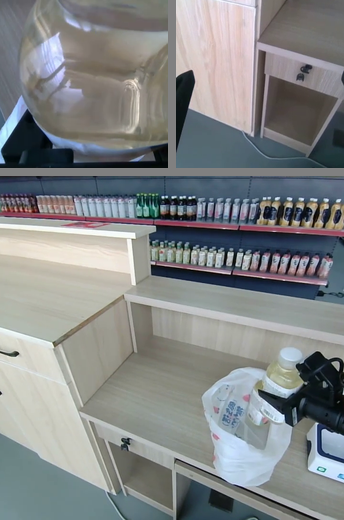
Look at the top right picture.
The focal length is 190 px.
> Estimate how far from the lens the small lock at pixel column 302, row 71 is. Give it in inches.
I'd say 23.7 inches.
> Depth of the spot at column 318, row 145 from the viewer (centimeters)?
109.2 centimeters.
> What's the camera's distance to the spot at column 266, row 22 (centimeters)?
That's 62.1 centimeters.
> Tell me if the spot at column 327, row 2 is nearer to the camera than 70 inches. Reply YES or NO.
YES.
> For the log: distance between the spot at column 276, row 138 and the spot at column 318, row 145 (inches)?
approx 9.4 inches
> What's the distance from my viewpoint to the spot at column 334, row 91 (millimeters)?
The depth is 632 millimeters.
